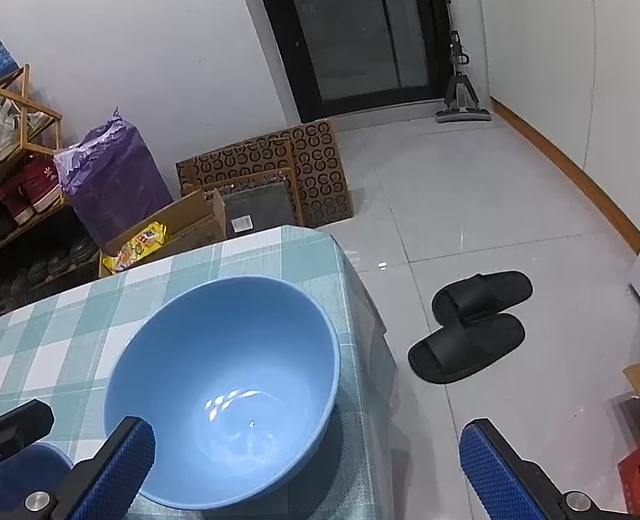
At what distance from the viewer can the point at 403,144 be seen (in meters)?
1.529

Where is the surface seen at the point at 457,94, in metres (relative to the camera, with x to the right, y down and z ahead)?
(0.638, -0.798, 1.557)

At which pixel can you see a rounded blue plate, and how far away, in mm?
[27,481], 195 mm

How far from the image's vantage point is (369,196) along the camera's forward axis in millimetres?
1280

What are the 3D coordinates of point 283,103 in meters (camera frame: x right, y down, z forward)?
(-0.107, -0.492, 1.093)

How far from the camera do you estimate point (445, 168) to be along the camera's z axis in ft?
4.361

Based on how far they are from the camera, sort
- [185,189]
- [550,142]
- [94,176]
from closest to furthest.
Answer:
1. [94,176]
2. [185,189]
3. [550,142]

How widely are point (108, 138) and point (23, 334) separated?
21.17 inches

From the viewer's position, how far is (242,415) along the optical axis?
0.912ft

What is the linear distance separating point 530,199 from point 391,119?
0.845m

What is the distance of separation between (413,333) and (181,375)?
64.6cm

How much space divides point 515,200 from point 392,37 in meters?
0.944

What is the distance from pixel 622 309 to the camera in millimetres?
720

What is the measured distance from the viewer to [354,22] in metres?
1.424

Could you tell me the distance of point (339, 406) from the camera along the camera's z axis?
0.883 feet

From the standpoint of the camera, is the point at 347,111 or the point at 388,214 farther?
the point at 347,111

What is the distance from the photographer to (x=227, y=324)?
28.4cm

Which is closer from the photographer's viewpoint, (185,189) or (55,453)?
(55,453)
